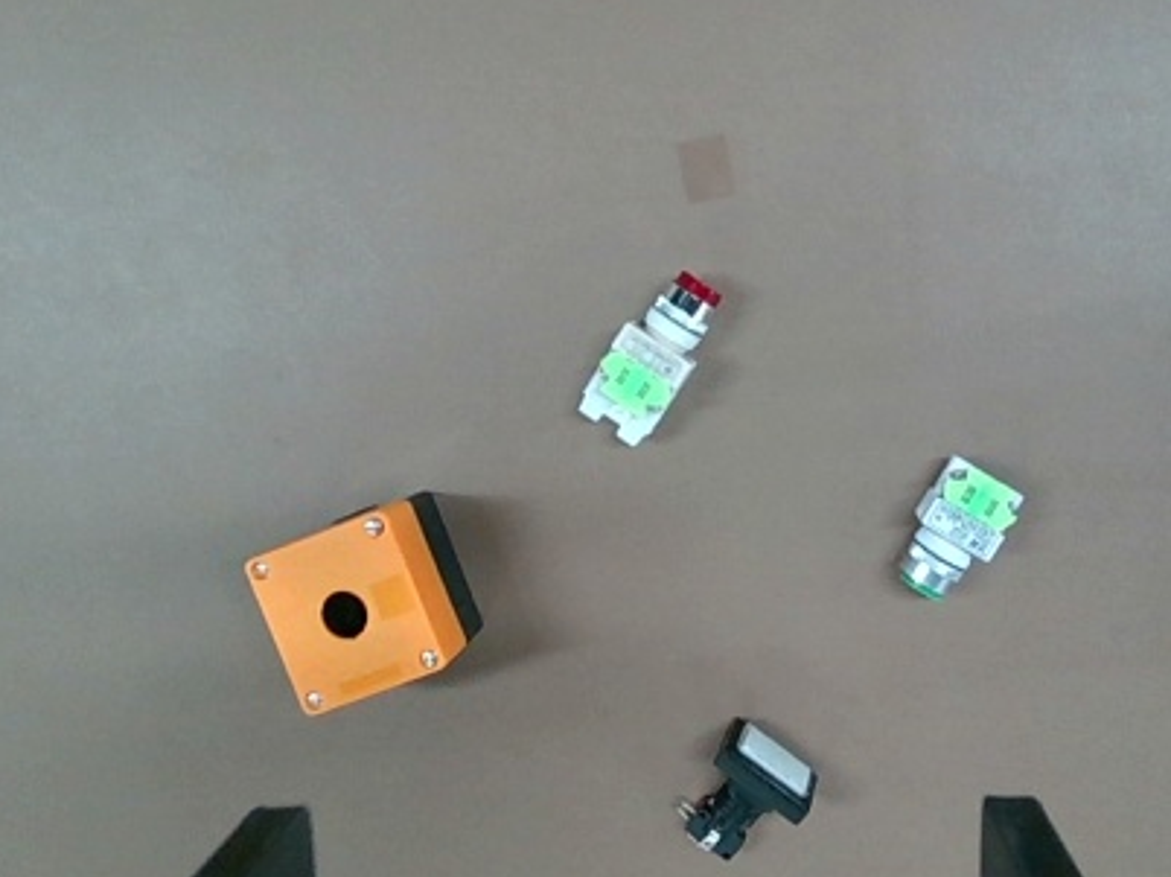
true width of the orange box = 8.8 cm
